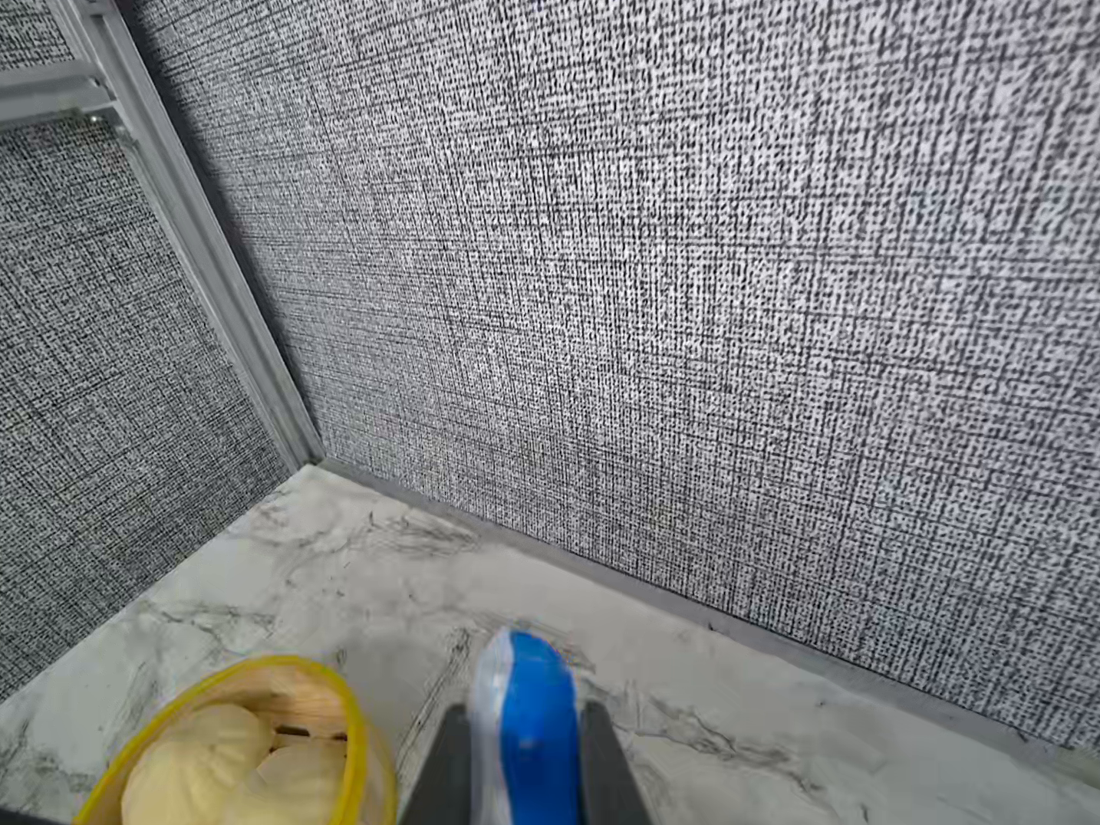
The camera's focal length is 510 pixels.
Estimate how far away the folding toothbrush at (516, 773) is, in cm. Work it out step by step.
Physical size ≈ 1.7 cm
Opposite edges: (471, 773), (579, 774)
Apparent size = sqrt((579 - 471)^2 + (774 - 773)^2) = 108 px
Depth = focal length * physical size / apparent size = 510 * 1.7 / 108 = 8.0 cm
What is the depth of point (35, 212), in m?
0.451
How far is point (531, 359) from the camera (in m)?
0.391
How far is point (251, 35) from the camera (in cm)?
38.1
